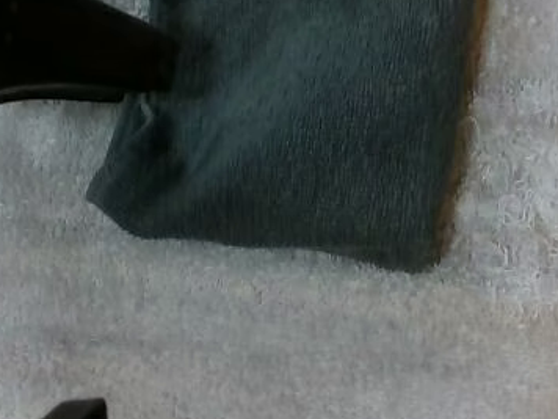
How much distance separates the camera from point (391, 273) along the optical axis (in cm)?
34.2

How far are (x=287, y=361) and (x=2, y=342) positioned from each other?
141mm

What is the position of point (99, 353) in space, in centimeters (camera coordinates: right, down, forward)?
(-7.4, 5.9, 39.7)

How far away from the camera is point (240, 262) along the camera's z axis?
371mm

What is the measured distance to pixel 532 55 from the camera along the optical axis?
0.327 meters

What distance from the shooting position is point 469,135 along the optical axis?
1.096ft

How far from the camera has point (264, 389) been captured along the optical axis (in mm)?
359

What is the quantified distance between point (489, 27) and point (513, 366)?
0.385 feet

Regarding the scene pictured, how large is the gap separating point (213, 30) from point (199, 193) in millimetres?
65

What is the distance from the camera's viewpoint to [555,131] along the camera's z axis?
1.053 ft

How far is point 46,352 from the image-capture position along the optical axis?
0.411 meters

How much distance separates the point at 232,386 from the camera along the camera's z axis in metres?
0.365

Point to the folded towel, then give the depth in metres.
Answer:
(318, 72), 0.348 metres

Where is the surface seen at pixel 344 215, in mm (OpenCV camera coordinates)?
(24, 2, 344)
